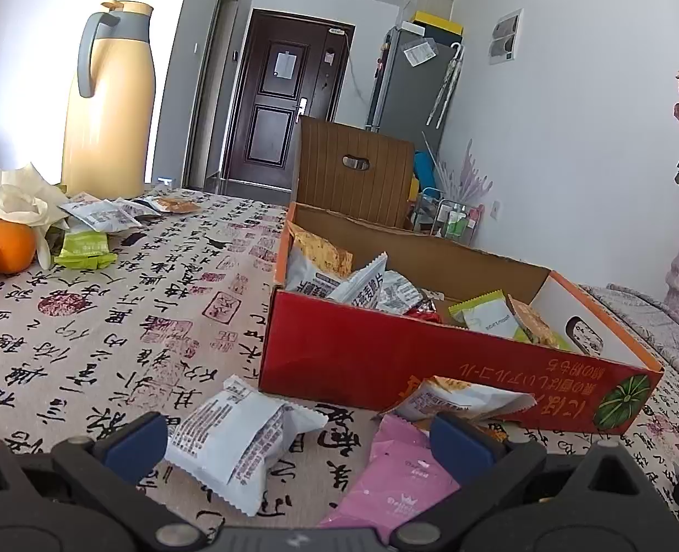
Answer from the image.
Input: How far is the white pack at pixel <242, 437> from me, looking through this camera? Tell me briefly.
Output: Estimated at 17 cm.
Input: Guess how far the green pack at pixel <82, 247> is from the lens. Tell me briefly.
Output: Estimated at 33 cm.
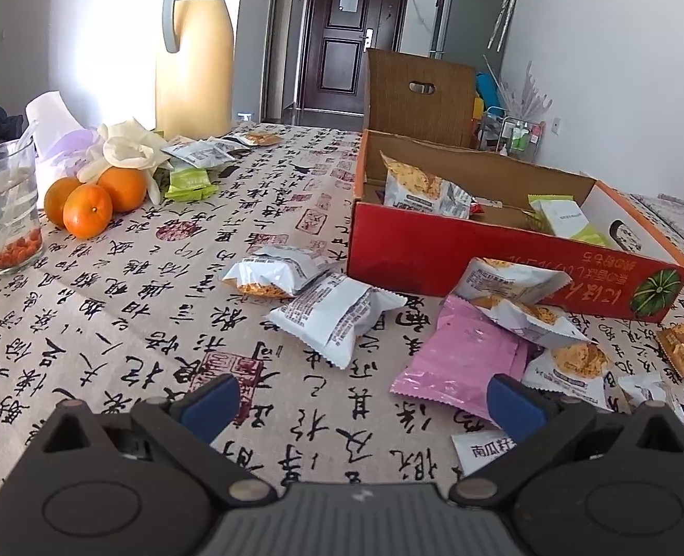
Input: How far is point <168, 287> from me, looking through this camera? Tell me briefly.
Output: Estimated at 27 cm.
Input: Guess how far the pink packet at pixel <461, 362> is from the lens. Tell me briefly.
Output: Estimated at 21 cm.
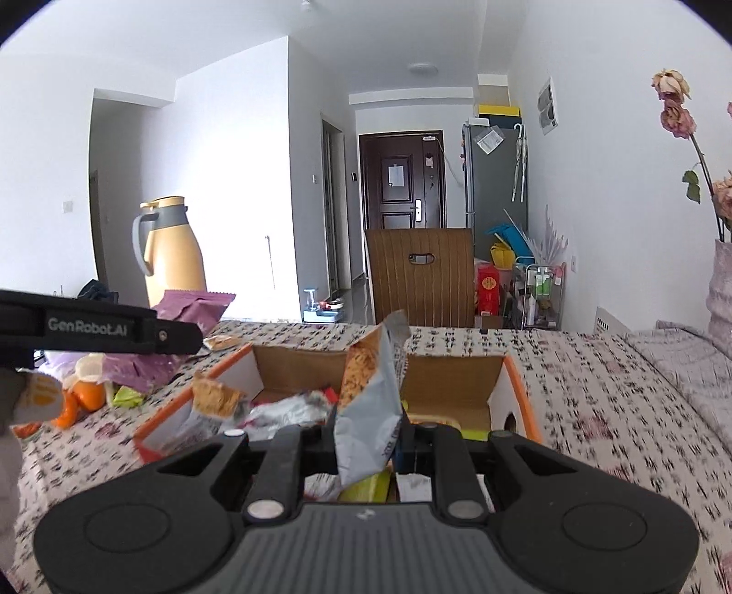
Input: How far is the grey crisp-snack pouch at pixel <371, 402> from me, looking through this camera? Tell me briefly.
Output: Estimated at 10 cm.
Input: Guess how far point <130, 262> is from the lens. Tell me briefly.
Output: Estimated at 323 cm.
